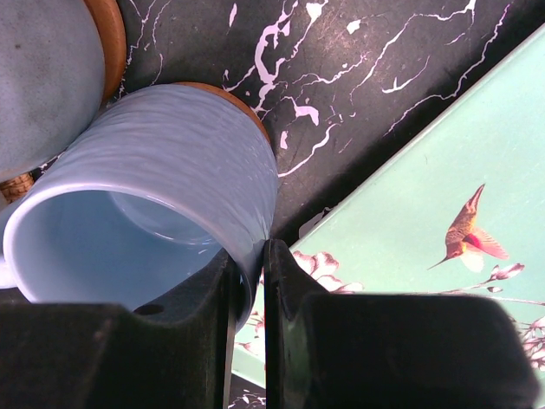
**Okay, how far behind the spot at pixel 376,82 does the spot at pixel 459,274 sit, in metres?**
approx. 0.065 metres

**How much is the distance from the spot at pixel 5,282 to the spot at pixel 459,274, in metres?**
approx. 0.270 metres

**Say the depth of the spot at pixel 58,36. (Unit: metres)**
approx. 0.116 metres

**If I'm looking through this camera, how far away is the spot at pixel 158,126, in metres?**
approx. 0.124 metres

**Estimate the depth separation of the spot at pixel 461,244 relative to the spot at pixel 5,282. (Unit: metres)**
approx. 0.091 metres

